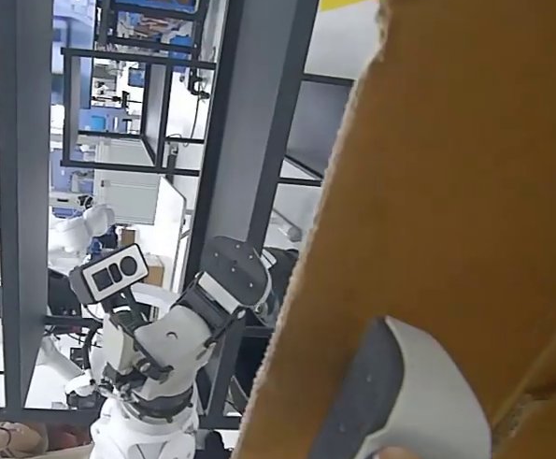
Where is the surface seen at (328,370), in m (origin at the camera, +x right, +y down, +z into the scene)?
(0.015, 0.044, 0.139)

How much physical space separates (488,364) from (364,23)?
1.748m

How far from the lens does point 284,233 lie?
6.642 ft

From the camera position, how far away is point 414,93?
0.121m

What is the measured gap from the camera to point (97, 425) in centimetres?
41.2

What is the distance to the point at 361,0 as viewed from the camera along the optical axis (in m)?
1.782

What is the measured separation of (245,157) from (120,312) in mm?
360

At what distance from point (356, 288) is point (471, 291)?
0.039 m

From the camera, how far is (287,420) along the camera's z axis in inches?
5.69

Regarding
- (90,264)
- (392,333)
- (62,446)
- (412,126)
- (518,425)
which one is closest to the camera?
(392,333)

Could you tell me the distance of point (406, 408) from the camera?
0.270 feet

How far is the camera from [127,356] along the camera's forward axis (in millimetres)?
312

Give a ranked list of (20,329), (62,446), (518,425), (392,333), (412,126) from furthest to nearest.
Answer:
(62,446) > (20,329) > (518,425) > (412,126) > (392,333)

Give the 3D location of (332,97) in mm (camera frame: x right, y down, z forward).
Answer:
(170, -426, 1673)

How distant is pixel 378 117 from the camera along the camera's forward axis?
0.120m

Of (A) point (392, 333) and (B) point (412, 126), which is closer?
(A) point (392, 333)

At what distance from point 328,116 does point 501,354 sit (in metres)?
1.592

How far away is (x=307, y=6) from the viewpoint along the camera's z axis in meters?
0.543

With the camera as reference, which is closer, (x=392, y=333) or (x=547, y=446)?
(x=392, y=333)

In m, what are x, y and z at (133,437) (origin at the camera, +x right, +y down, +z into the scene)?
(-0.128, 0.193, 0.375)

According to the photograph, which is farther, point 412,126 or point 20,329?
point 20,329

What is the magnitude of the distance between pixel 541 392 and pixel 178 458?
1.059 feet

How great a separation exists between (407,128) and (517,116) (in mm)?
30
